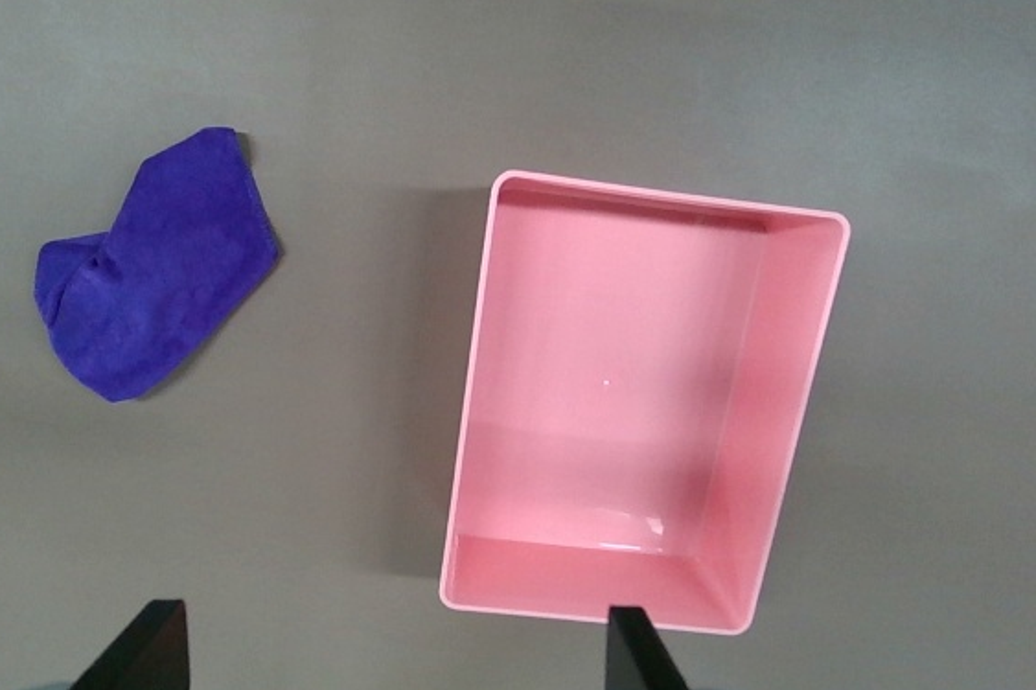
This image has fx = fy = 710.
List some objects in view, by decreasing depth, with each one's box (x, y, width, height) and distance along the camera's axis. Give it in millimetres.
- pink plastic bin: [440, 171, 408, 462]; 592 mm
- blue cloth: [35, 127, 245, 274]; 545 mm

